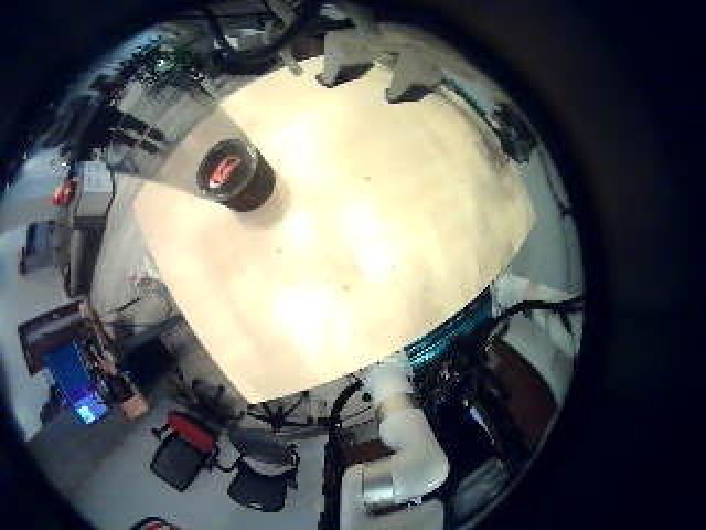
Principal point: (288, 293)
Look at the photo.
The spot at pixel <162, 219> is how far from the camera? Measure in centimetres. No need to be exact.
I'd estimate 36 centimetres.
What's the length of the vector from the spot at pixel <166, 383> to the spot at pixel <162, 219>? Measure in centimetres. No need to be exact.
roughly 222 centimetres
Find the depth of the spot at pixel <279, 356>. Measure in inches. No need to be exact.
I'd estimate 15 inches.
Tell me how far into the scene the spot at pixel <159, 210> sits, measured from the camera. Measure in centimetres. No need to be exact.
It's 35 centimetres away.
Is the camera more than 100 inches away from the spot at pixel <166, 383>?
no
